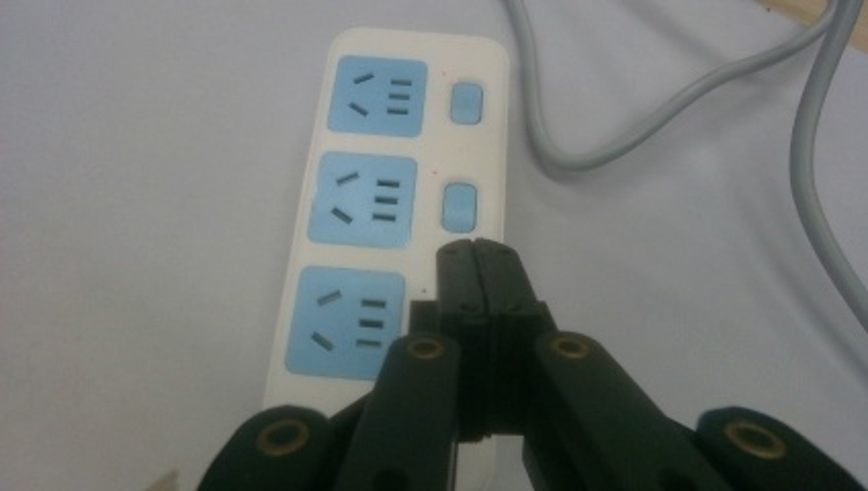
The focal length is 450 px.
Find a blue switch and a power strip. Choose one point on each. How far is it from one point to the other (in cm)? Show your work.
Blue switch: pixel (459, 195), depth: about 15.4 cm
Power strip: pixel (406, 174), depth: about 15.6 cm
Offset across the image: about 2.0 cm
Depth offset = 15.6 - 15.4 = 0.2 cm
Total distance = sqrt(offset across the image^2 + depth offset^2) = sqrt(2.0^2 + 0.2^2) = 2.0 cm
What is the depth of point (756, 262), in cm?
17.9
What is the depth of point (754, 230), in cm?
18.4
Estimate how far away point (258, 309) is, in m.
0.170
